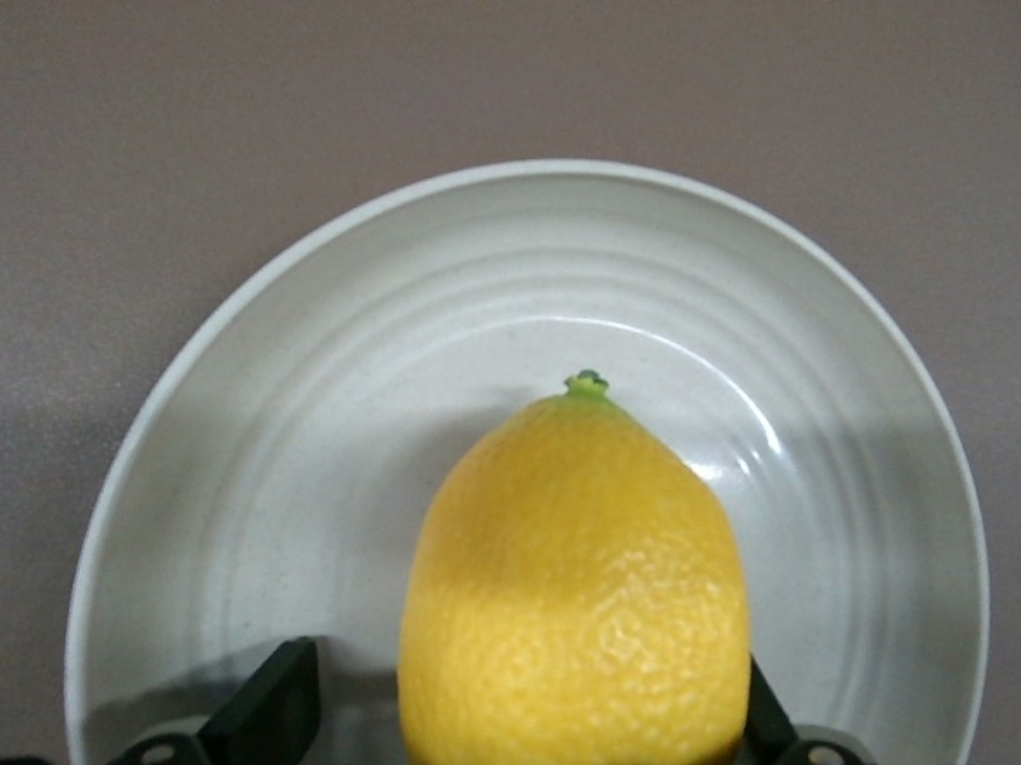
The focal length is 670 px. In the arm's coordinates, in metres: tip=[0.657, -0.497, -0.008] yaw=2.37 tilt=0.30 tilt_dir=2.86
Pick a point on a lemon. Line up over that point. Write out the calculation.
Lemon: pixel (575, 670)
Going straight down, the gripper lands at: (517, 676)
Offset right in the picture ≈ -0.005 m (as if seen from straight overhead; perspective puts the point's pixel right of the landing spot)
Offset up in the picture ≈ 0.023 m
Picture right, in the arm's axes = (cos(yaw), sin(yaw)) = (cos(2.37), sin(2.37)) = (-0.717, 0.697)
Picture up, in the arm's axes = (-sin(yaw), cos(yaw)) = (-0.697, -0.717)
Move = offset right × picture right + offset up × picture up = -0.005 × (-0.717, 0.697) + 0.023 × (-0.697, -0.717) = (-0.012, -0.020) m
Goal = tip + move = (0.657, -0.497) + (-0.012, -0.020) = (0.645, -0.517) m
Distance to move = √((-0.012)² + (-0.020)²) = 0.023 m
Lined up already (within 0.02 m)? 0.023 ≥ 0.02, so no
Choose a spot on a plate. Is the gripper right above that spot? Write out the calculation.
Plate: pixel (289, 449)
Going straight down, the gripper lands at: (517, 676)
Offset right in the picture ≈ -0.050 m
Offset up in the picture ≈ 0.056 m
Picture right, in the arm's axes = (cos(yaw), sin(yaw)) = (cos(2.37), sin(2.37)) = (-0.717, 0.697)
Picture up, in the arm's axes = (-sin(yaw), cos(yaw)) = (-0.697, -0.717)
Move = offset right × picture right + offset up × picture up = -0.050 × (-0.717, 0.697) + 0.056 × (-0.697, -0.717) = (-0.003, -0.075) m
Goal = tip + move = (0.657, -0.497) + (-0.003, -0.075) = (0.654, -0.572) m
Distance to move = √((-0.003)² + (-0.075)²) = 0.075 m
Lined up (within 0.02 m)? 0.075 ≥ 0.02, so no
